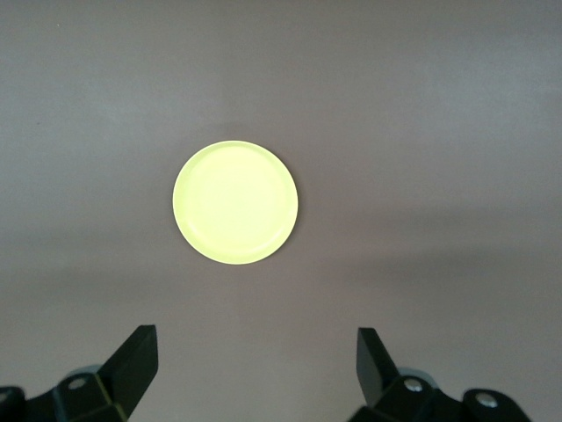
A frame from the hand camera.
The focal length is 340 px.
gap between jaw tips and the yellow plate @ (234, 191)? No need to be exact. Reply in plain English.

That's about 37cm.

